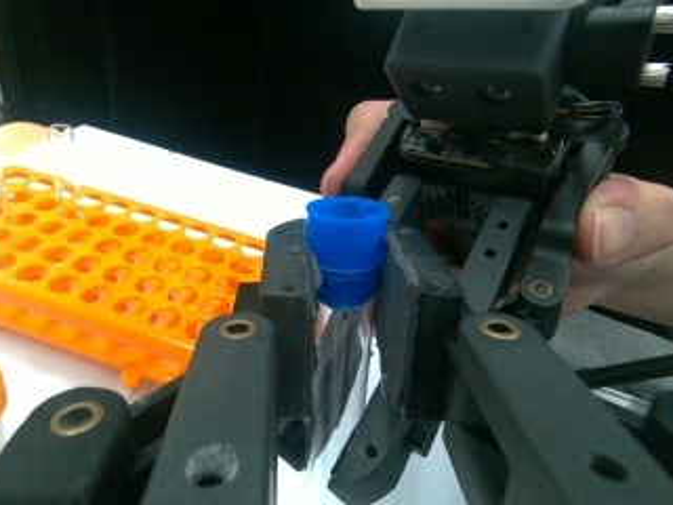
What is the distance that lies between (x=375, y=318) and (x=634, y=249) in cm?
7.3

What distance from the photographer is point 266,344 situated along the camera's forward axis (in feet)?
0.229

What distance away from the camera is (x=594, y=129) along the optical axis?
0.137 meters

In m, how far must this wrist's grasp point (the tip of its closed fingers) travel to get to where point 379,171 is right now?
0.048

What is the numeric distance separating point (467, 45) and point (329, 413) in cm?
9.0

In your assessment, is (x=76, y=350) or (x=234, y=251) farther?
(x=234, y=251)

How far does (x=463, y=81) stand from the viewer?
0.374 ft

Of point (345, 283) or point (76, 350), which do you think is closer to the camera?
point (345, 283)

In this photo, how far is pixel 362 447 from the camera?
0.092 m

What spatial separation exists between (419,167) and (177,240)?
0.221 m

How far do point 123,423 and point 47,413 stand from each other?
0.010 metres

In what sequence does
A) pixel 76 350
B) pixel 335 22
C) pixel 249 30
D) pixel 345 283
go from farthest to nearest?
pixel 249 30 → pixel 335 22 → pixel 76 350 → pixel 345 283

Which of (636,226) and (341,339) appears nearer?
(341,339)

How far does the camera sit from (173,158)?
1.680ft

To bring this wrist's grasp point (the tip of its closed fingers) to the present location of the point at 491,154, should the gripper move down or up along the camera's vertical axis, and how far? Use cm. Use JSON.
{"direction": "up", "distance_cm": 3.0}

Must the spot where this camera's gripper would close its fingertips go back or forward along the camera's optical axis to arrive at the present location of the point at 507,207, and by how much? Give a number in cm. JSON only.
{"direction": "forward", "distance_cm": 1.8}

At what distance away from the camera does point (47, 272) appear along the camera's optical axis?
0.874 feet

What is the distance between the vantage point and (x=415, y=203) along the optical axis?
0.143 meters

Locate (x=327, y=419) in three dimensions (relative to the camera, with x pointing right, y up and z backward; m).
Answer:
(-0.002, -0.036, -0.099)

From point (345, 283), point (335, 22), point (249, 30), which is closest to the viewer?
point (345, 283)

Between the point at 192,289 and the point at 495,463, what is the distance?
0.239m

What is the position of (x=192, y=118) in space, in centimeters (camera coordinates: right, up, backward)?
(-38.6, 35.7, -118.8)

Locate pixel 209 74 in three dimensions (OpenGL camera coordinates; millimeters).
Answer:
(-319, 444, -1115)

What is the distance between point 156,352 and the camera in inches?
9.73

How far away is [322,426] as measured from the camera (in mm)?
98

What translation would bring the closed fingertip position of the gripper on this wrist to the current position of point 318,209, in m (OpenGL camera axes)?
(-0.004, 0.013, -0.005)

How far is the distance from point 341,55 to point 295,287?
99.3cm
